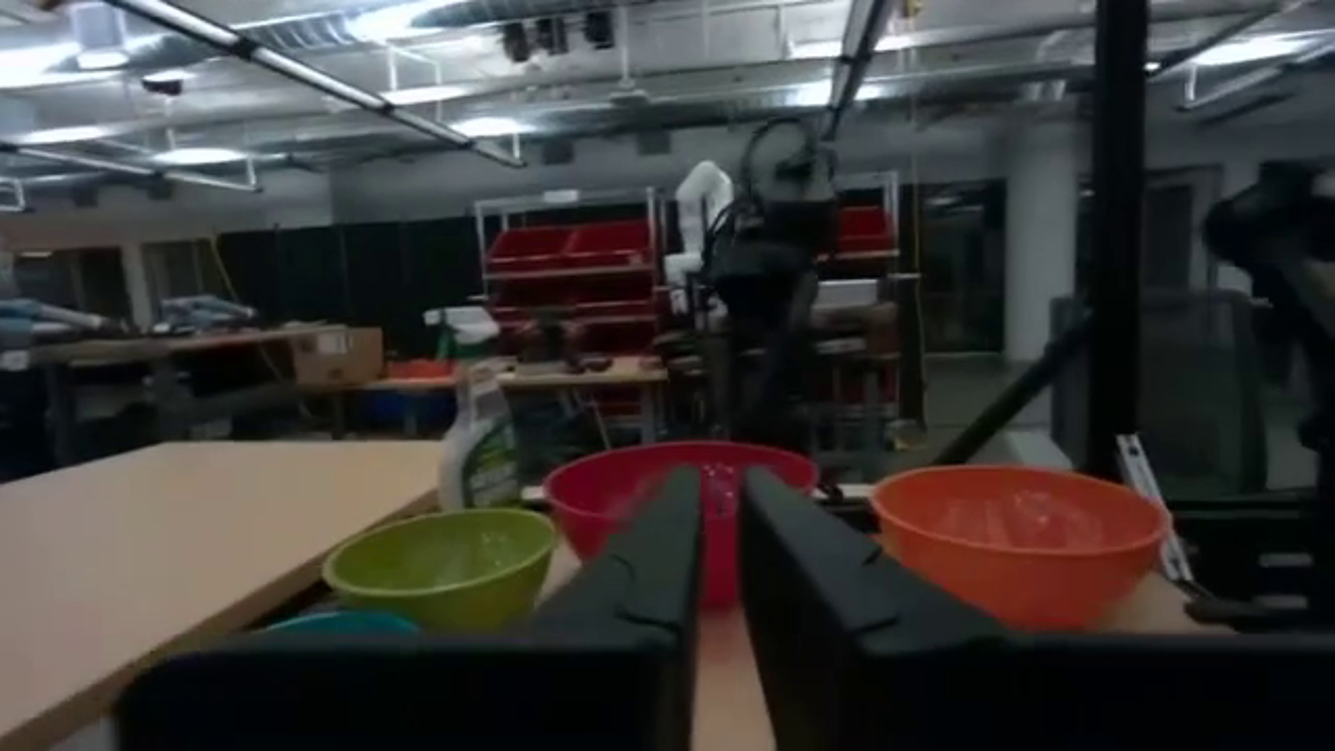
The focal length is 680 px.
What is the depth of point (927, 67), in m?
4.314
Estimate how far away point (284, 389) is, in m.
3.443
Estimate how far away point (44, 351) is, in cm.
297.3
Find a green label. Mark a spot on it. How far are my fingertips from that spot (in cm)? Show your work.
Where the fingertips would meet: at (735, 499), depth ~ 11.0 cm
Green label: at (489, 482), depth ~ 74.4 cm
Ahead = object depth - fingertip depth = 74.4 - 11.0 = 63.4 cm
Right of the fingertips ~ -21.2 cm
Down from the fingertips ~ 9.3 cm
Distance = sqrt(ahead**2 + right**2 + down**2) = sqrt(63.4**2 + (-21.2)**2 + 9.3**2) = 67.5 cm
